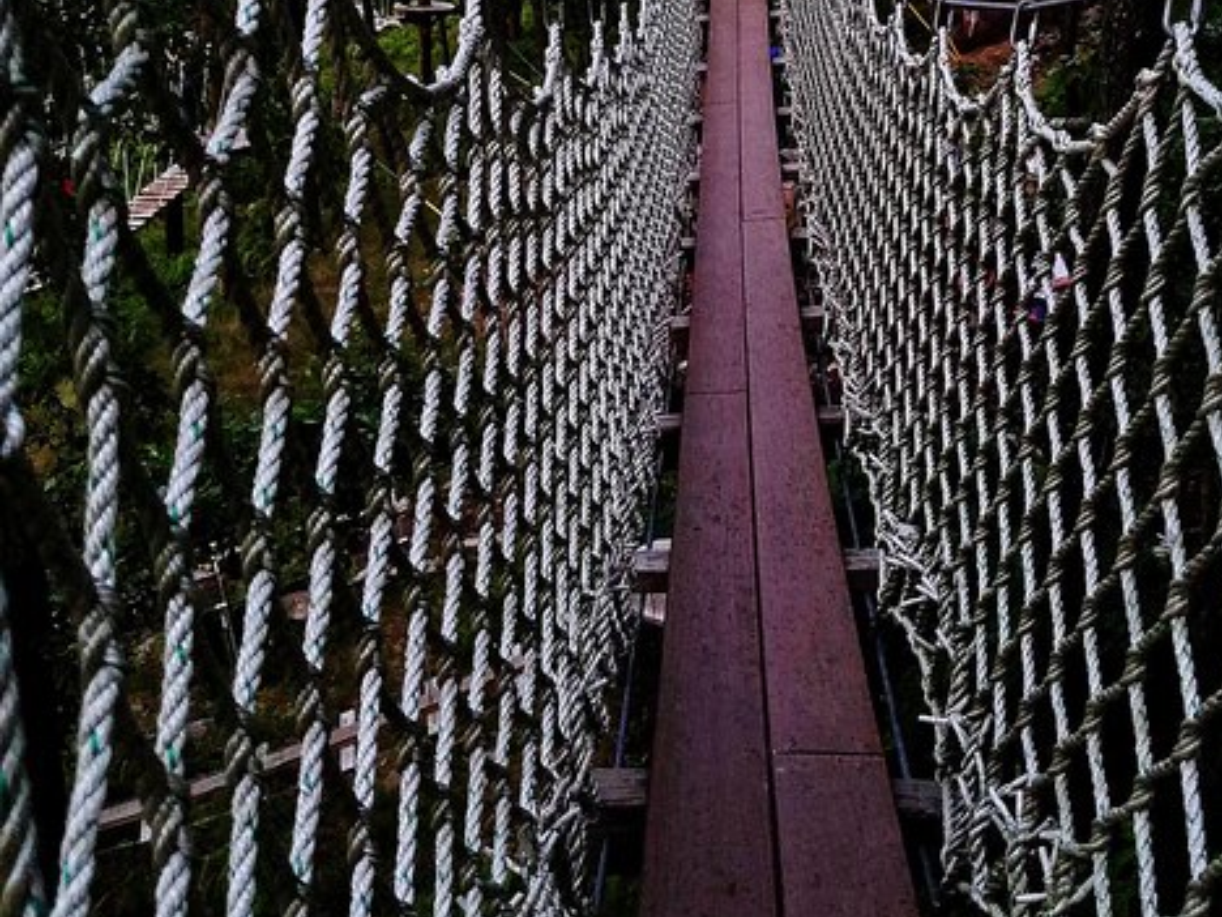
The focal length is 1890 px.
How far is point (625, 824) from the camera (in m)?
2.409
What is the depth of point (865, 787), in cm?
223.8
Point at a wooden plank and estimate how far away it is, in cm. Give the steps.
Position in the image: (797, 529)
Edges: (761, 220), (823, 748)
Size in the image = sqrt((823 - 761)**2 + (748 - 220)**2) = 532 px
Actual size ~ 76.3 cm
Distance from the camera = focal length * actual size / size in the image = 1890 * 76.3 / 532 = 271.1 cm
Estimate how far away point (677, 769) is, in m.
2.265
